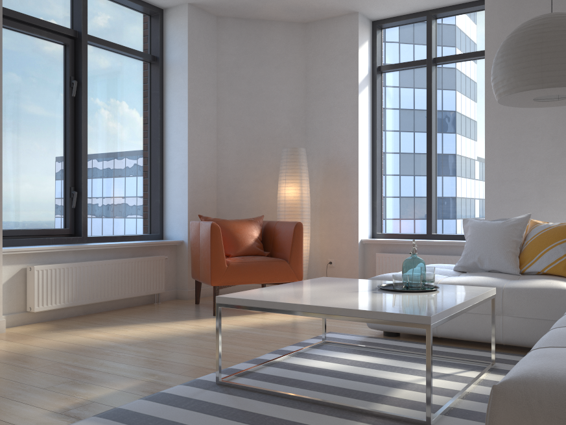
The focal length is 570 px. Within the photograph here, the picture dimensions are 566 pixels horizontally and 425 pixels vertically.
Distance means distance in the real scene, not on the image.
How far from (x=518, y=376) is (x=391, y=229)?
16.1ft

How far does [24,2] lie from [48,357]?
3081mm

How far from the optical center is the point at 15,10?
480 cm

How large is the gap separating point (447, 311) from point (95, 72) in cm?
429

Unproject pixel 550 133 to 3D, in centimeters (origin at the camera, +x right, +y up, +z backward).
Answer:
(236, 70, -504)

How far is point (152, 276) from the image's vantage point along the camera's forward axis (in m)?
5.47

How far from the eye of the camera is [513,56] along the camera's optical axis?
2877 mm

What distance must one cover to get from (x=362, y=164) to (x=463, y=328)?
9.29 ft

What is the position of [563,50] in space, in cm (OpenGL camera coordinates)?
(134, 77, -273)

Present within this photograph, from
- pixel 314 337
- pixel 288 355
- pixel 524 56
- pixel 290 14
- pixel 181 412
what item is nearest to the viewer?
pixel 181 412

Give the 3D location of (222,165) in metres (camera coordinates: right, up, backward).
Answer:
(-0.65, 0.51, -6.22)

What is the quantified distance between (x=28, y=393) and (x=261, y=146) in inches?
158

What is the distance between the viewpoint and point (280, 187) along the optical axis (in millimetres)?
5928

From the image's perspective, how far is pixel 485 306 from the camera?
354 centimetres

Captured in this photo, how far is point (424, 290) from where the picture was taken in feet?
9.68

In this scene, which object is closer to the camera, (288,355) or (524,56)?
(524,56)

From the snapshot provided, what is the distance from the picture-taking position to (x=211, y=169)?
6.14m

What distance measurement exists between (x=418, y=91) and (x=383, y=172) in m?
0.95

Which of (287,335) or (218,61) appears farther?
(218,61)

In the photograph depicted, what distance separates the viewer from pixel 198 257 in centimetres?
523

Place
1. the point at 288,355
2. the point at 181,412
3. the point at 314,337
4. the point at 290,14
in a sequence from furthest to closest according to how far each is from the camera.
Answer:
the point at 290,14, the point at 314,337, the point at 288,355, the point at 181,412

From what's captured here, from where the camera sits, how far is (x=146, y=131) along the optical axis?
599 cm

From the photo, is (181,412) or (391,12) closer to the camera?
(181,412)
